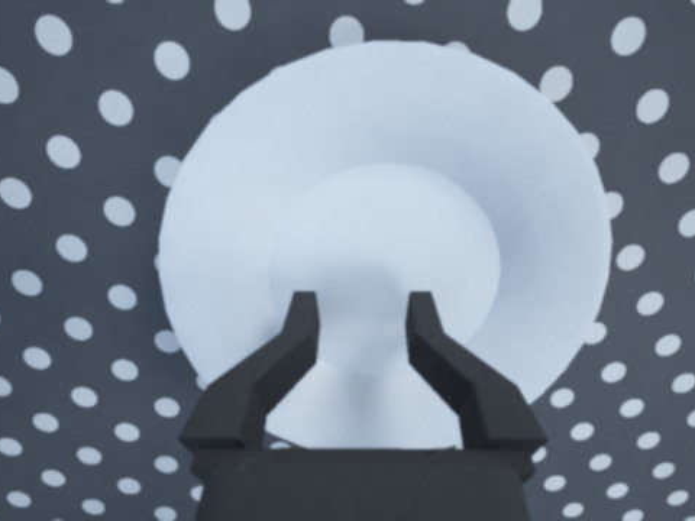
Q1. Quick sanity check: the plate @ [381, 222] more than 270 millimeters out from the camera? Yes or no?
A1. No.

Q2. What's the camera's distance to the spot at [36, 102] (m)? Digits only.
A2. 0.12

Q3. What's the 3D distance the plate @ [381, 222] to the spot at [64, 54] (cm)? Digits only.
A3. 11

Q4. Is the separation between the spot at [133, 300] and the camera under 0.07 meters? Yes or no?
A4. No.

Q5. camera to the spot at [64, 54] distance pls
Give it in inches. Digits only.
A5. 5

